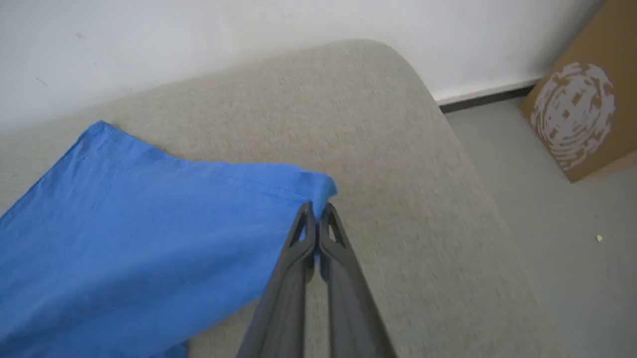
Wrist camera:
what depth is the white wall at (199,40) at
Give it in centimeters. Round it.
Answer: approximately 39 centimeters
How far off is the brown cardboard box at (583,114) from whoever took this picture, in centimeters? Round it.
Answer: approximately 50 centimeters
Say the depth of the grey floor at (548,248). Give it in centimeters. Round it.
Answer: approximately 51 centimeters
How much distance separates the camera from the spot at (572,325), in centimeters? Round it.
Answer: approximately 44 centimeters
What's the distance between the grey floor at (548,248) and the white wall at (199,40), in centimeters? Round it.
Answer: approximately 79 centimeters
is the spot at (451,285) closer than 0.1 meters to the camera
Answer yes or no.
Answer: no
